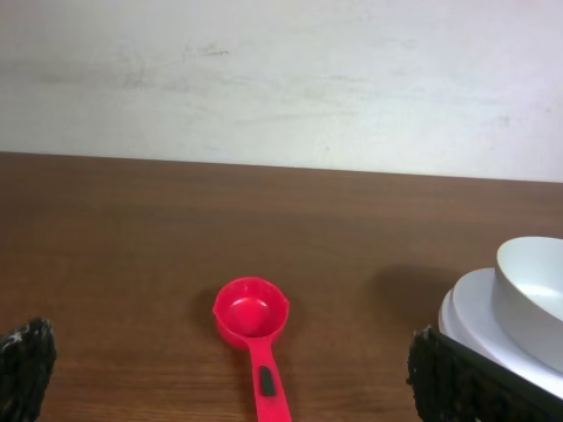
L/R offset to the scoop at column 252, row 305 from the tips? It comes to 1.3 centimeters right.
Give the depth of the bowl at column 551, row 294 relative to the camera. I'd say 31.2 centimeters.
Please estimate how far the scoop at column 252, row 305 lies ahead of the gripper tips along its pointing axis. 18.5 centimeters forward.
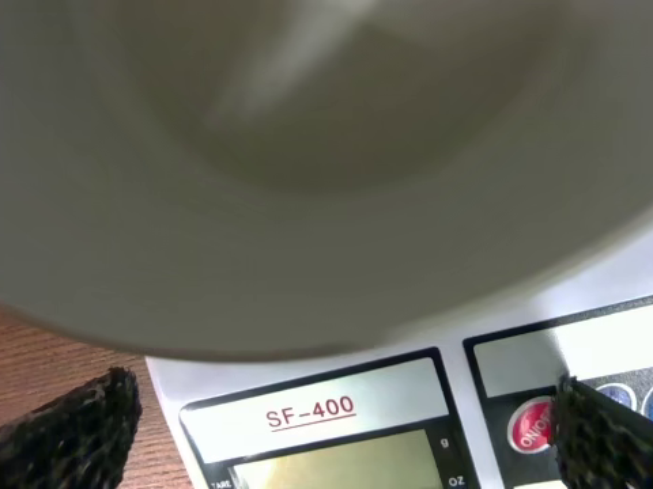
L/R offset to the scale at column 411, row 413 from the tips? It comes to 1.5 centimeters right.
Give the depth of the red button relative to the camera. I'd say 10.0 centimeters.
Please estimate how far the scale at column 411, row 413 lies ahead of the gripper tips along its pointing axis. 0.5 centimeters forward.
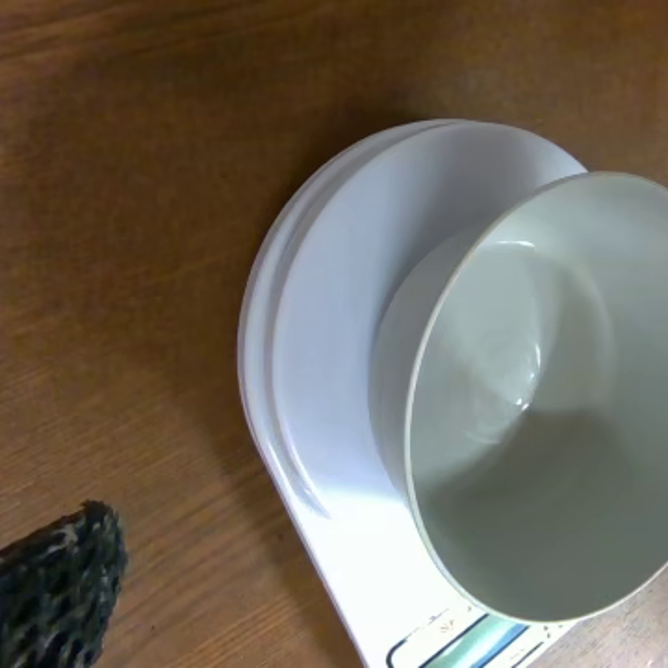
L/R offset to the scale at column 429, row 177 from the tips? It comes to 0.5 centimeters right.
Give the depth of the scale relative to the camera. I'd say 17.8 centimeters.
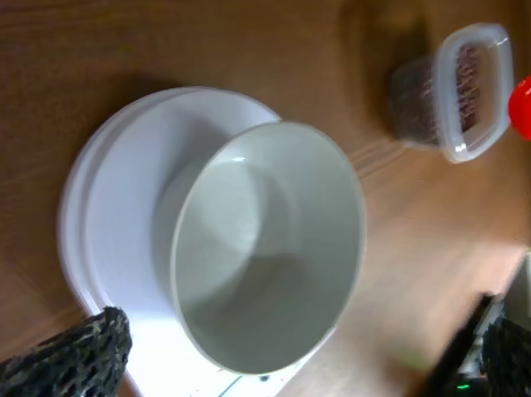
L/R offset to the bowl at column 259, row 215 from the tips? It comes to 3.0 centimeters left.
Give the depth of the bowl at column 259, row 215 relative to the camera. I'd say 22.2 centimeters.
